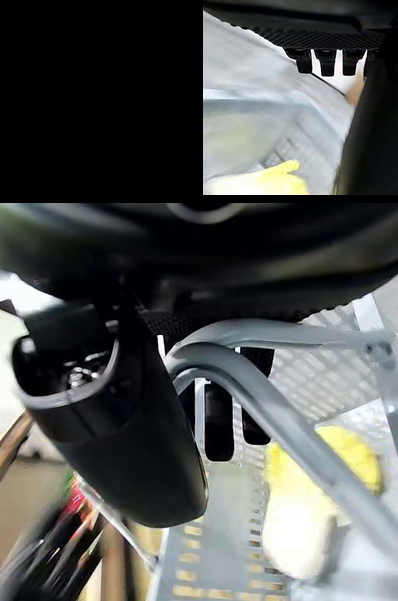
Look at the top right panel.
> Report the point-to-point distance between pixel (375, 29) and pixel (358, 143). In m, please.
0.042 meters.
> What's the as-the-crow-flies distance from pixel (297, 36) to pixel (339, 174) in m?
0.065 meters.
> Depth estimate for pixel (358, 143), please. In m, please.
0.068 meters.
> distance from camera to pixel (339, 174) in m?
0.084 meters.
> Estimate the real-world distance between pixel (371, 153) and pixel (365, 1). In m, please.
0.050 meters.
> How far into the scene is pixel (296, 29), counting from the camera in m?
0.070 meters.
> How far from the camera would you say pixel (375, 29) is in m?
0.057 meters.
> What's the camera's distance to pixel (297, 36) in m?
0.077 meters.
